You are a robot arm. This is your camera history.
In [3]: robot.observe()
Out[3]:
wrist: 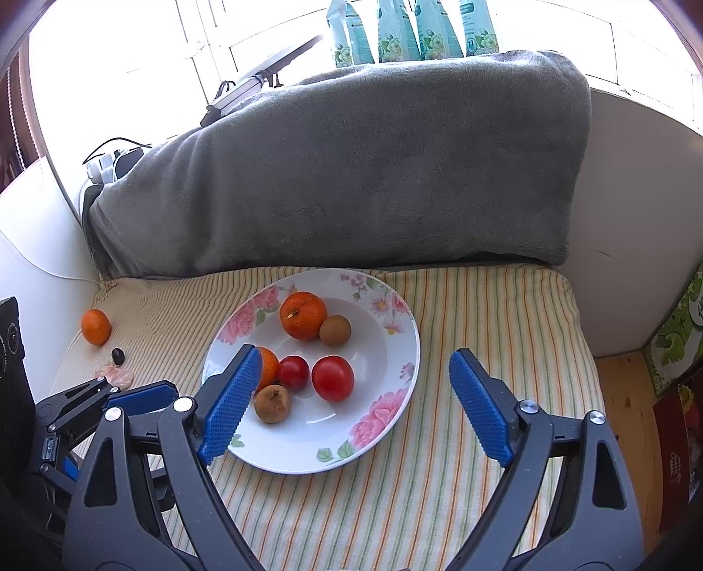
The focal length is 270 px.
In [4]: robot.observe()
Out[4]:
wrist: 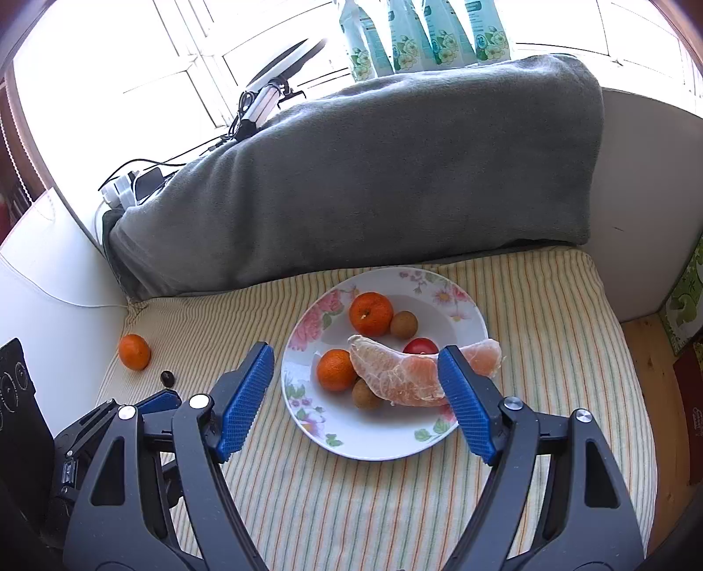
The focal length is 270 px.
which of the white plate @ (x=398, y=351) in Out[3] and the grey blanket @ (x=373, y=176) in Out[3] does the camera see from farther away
the grey blanket
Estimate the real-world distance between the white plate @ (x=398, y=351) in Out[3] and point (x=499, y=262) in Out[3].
13.2 cm
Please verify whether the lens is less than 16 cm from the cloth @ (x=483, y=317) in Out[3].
no
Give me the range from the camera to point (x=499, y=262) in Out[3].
22.7 cm
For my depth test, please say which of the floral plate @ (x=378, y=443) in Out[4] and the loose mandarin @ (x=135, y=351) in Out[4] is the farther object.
the loose mandarin
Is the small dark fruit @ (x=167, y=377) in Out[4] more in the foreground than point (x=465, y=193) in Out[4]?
no
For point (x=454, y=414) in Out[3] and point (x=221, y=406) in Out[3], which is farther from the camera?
point (x=454, y=414) in Out[3]
